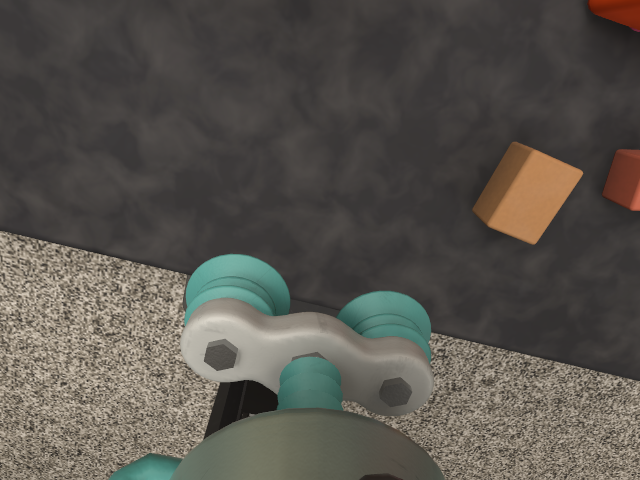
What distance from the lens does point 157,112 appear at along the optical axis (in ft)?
1.360

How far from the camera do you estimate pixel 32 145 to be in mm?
427

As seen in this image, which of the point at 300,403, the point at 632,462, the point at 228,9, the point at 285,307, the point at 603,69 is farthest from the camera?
the point at 632,462

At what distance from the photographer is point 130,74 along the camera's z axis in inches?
15.74

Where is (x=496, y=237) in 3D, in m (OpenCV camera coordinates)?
(0.207, -0.003, 0.475)

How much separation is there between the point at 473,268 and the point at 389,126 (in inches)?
7.98

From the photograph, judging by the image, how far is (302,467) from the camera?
5.5cm

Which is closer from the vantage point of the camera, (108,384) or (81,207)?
(81,207)

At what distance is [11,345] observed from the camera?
4.874ft

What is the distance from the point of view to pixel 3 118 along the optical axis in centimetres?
41.5

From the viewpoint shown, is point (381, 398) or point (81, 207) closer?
point (381, 398)

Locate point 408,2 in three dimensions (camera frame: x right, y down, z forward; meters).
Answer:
(0.082, -0.221, 0.377)

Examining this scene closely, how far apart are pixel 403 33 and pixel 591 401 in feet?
5.930

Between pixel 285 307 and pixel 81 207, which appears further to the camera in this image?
pixel 81 207

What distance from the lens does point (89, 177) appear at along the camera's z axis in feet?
1.448

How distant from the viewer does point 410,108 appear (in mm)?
415

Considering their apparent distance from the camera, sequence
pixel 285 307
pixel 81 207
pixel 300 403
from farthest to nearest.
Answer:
1. pixel 81 207
2. pixel 285 307
3. pixel 300 403

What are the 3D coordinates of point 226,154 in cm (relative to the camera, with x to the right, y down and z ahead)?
(-10.0, -9.1, 43.3)

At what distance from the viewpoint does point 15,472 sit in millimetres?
1759

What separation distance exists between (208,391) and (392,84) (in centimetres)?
148.6

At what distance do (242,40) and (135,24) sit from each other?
0.331 feet

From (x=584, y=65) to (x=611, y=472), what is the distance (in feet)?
6.933

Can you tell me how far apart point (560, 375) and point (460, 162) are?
1.502 meters
